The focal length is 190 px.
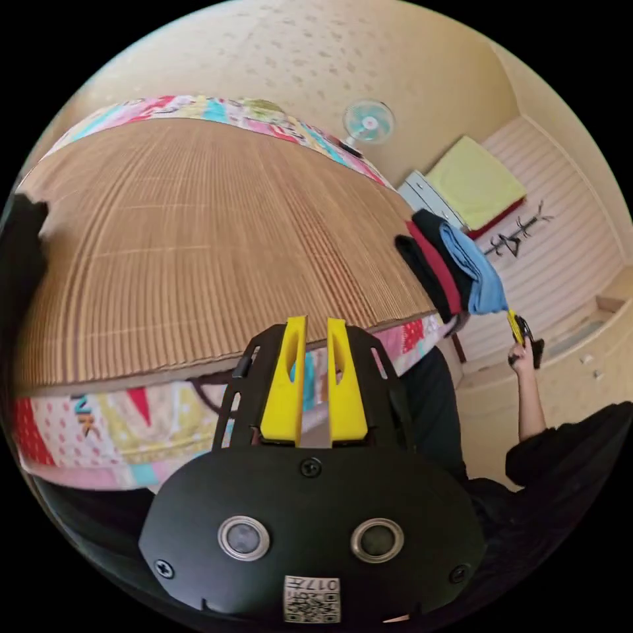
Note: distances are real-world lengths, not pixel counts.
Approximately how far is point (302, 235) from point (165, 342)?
280mm

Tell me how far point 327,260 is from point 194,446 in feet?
1.097

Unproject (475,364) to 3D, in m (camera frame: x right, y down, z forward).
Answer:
(2.175, 0.570, 2.013)

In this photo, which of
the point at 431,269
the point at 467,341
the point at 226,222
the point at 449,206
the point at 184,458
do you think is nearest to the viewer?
the point at 184,458

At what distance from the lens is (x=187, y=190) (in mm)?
223

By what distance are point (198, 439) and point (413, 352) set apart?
0.426 meters

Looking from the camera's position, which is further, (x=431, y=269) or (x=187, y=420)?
(x=431, y=269)

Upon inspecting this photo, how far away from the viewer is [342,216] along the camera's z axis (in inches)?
17.49

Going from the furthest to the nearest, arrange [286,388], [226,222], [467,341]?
1. [467,341]
2. [226,222]
3. [286,388]

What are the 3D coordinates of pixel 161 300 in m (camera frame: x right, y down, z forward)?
(-0.169, -0.025, 0.156)

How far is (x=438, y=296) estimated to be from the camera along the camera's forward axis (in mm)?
532

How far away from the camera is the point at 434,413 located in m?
0.349

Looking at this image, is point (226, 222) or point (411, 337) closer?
point (226, 222)

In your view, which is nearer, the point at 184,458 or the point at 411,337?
the point at 184,458

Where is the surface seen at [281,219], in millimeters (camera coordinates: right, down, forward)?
(-70, -193, 311)

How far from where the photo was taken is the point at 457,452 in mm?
277

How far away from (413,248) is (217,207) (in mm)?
570

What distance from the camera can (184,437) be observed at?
0.437 ft

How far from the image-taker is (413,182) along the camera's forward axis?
1718mm

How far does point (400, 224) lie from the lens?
72.6 cm

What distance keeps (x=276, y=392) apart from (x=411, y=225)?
738 mm

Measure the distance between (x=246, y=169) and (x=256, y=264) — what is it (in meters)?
0.315

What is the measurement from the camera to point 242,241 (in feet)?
0.805
